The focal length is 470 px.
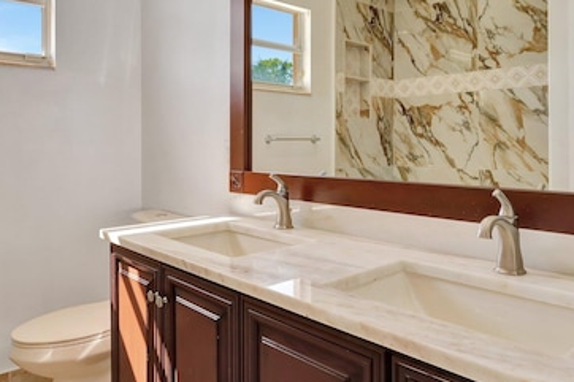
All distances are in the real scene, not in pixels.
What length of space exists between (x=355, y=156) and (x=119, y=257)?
0.91 meters

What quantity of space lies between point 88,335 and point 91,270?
0.66 m

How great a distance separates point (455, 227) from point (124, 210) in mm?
1853

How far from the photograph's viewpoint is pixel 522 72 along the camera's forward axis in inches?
46.5

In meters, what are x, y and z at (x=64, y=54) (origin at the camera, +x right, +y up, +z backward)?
(-1.14, 0.70, -2.30)

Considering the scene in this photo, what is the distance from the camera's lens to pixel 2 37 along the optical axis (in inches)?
84.4

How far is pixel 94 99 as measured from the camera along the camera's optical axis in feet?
7.99

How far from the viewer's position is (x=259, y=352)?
1.16 m

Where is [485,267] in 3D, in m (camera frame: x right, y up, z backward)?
(0.49, -0.18, -1.22)

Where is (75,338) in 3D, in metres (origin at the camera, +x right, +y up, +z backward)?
(-0.84, -0.58, -1.89)

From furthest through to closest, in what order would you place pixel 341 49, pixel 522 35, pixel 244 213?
1. pixel 244 213
2. pixel 341 49
3. pixel 522 35

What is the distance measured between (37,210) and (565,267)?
2189 millimetres

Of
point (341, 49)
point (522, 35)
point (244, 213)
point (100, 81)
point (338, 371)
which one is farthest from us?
point (100, 81)

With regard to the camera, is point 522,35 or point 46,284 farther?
point 46,284

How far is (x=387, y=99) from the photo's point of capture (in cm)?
149

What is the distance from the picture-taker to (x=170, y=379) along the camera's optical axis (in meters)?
1.49

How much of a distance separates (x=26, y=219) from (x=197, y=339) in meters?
1.39

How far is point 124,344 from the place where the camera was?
172 cm

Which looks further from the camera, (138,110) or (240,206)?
(138,110)

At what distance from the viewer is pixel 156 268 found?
58.9 inches

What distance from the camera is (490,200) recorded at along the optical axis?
1.27 metres

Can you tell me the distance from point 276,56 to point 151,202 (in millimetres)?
1184

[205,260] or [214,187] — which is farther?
[214,187]
